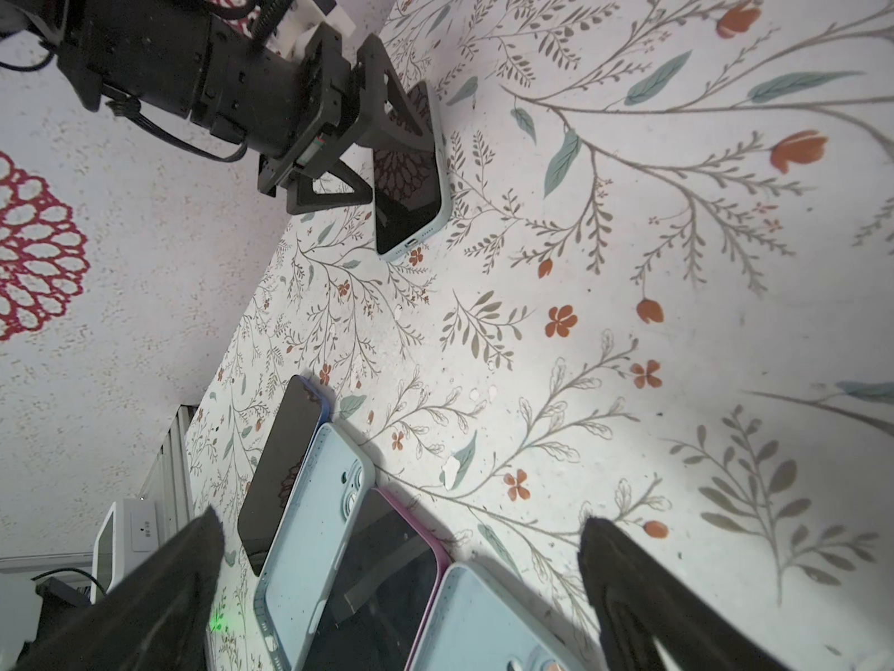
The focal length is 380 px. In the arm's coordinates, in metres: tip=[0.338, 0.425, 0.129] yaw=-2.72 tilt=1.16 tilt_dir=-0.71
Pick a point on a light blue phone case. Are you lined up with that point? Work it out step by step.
Light blue phone case: at (442, 217)
Spot straight below the gripper: (572, 542)
Gap right in the image ≈ -0.043 m
Gap up in the image ≈ 0.195 m
Image right, in the arm's axes = (cos(yaw), sin(yaw)) = (cos(-2.72), sin(-2.72)) = (-0.912, -0.409)
Image up, in the arm's axes = (-sin(yaw), cos(yaw)) = (0.409, -0.912)
Move = gap right × image right + gap up × image up = -0.043 × (-0.912, -0.409) + 0.195 × (0.409, -0.912) = (0.119, -0.160) m
Goal = tip + move = (0.338, 0.425) + (0.119, -0.160) = (0.457, 0.265) m
Distance to move = √(0.119² + (-0.160)²) = 0.199 m
Lined up (within 0.02 m)? 0.199 ≥ 0.02, so no
